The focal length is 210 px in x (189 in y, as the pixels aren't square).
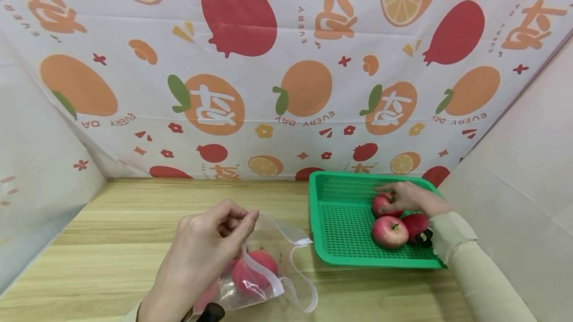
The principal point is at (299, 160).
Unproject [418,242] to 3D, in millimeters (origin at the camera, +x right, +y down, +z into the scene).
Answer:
(257, 196, 456)

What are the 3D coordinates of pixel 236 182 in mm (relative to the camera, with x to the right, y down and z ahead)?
(-190, 72, 633)

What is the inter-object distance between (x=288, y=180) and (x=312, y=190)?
172mm

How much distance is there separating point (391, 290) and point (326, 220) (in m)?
0.212

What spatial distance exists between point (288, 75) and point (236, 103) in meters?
0.127

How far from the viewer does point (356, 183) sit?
0.596 metres

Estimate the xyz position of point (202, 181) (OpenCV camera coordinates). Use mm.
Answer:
(-285, 68, 614)

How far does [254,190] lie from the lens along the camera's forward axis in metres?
0.606

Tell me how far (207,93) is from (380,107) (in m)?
0.391

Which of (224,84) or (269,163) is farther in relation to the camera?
(269,163)

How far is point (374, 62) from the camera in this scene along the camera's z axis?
422 mm

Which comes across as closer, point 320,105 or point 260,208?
point 320,105

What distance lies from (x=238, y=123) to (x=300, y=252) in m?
0.354

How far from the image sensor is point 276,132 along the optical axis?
0.511m

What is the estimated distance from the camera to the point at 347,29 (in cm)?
37.0

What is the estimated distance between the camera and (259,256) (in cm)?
39.0

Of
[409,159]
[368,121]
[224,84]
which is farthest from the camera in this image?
[409,159]

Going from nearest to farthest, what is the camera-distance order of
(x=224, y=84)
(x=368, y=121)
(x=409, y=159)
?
1. (x=224, y=84)
2. (x=368, y=121)
3. (x=409, y=159)

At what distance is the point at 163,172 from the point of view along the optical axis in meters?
0.593

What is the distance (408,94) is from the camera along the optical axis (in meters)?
0.504

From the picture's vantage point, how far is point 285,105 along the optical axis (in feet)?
1.511

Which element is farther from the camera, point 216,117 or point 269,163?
point 269,163

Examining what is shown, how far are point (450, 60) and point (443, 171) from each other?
1.292 feet
